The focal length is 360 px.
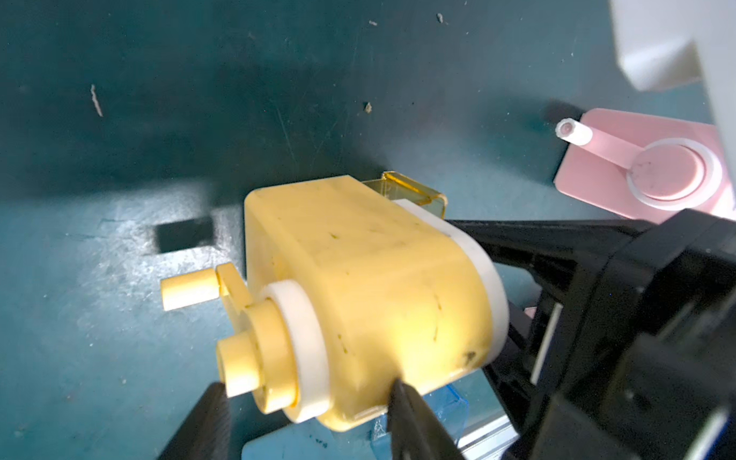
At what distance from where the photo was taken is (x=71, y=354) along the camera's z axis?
0.123 m

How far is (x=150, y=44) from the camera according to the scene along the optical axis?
10.1 cm

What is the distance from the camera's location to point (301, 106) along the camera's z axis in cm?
13.7

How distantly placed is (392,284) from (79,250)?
0.351 feet

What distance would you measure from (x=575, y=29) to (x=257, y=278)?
0.681 feet

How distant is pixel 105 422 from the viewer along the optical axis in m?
0.143

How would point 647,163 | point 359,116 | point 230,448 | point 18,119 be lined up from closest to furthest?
point 18,119, point 359,116, point 230,448, point 647,163

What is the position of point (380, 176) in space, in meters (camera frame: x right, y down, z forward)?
(0.004, -0.024, 0.172)

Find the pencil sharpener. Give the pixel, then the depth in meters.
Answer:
(369, 280), 0.094 meters

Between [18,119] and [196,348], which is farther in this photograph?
[196,348]

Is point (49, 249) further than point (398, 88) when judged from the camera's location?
No

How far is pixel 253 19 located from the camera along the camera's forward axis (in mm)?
115

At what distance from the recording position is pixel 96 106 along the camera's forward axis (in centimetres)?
9.9

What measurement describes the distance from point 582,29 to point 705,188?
95 mm

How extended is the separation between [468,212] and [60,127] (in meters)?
0.194

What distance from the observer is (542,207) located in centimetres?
25.8

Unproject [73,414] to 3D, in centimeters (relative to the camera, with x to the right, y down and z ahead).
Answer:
(-12.0, 7.0, 13.3)

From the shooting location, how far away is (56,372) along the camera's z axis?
123 millimetres
